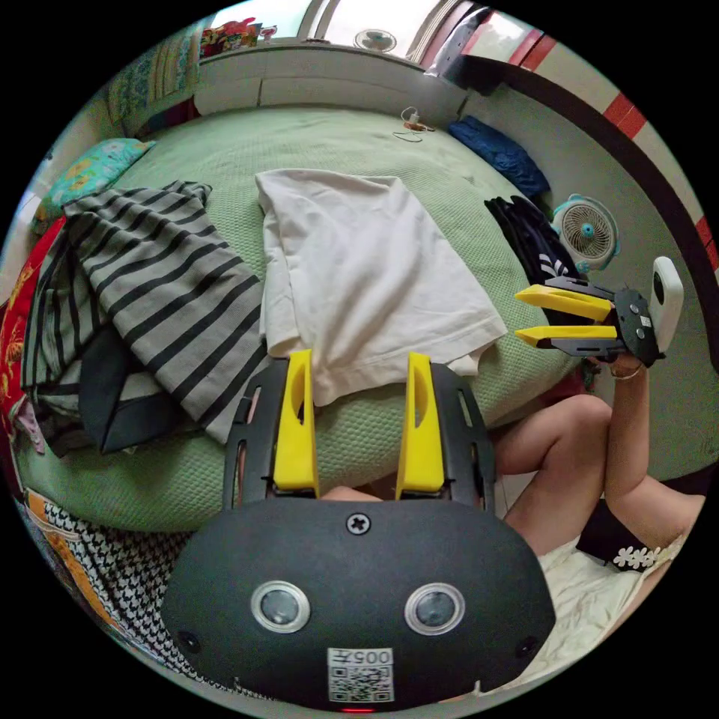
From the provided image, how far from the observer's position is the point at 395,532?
0.044 m

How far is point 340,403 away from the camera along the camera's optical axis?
0.205m

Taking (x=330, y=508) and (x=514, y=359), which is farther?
(x=514, y=359)

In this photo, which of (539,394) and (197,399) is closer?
(197,399)

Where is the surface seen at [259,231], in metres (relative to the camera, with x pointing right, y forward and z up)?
(-0.137, 0.228, 0.177)

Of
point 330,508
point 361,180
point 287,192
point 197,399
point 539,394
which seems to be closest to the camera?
point 330,508

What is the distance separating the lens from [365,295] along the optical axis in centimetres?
22.0

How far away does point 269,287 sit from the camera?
0.601ft

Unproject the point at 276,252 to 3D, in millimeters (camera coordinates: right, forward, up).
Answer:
(-95, 204, 125)

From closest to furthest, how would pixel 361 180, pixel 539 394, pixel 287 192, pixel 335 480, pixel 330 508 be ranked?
pixel 330 508 < pixel 335 480 < pixel 287 192 < pixel 361 180 < pixel 539 394

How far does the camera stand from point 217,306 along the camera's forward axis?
0.596ft

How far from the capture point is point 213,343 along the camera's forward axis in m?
0.174

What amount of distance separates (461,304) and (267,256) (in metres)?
0.243

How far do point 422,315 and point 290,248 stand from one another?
0.170m

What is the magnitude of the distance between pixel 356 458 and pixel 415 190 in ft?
1.601

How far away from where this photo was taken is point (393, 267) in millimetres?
245

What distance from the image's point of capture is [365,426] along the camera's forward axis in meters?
0.207

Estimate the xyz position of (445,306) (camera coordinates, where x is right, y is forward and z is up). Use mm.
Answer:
(103, 245, 72)

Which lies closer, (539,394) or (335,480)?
(335,480)

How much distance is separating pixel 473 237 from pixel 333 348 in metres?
0.358

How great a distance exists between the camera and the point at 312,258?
21.4cm

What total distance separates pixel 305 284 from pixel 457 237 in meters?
0.295

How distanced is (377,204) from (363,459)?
0.362 metres
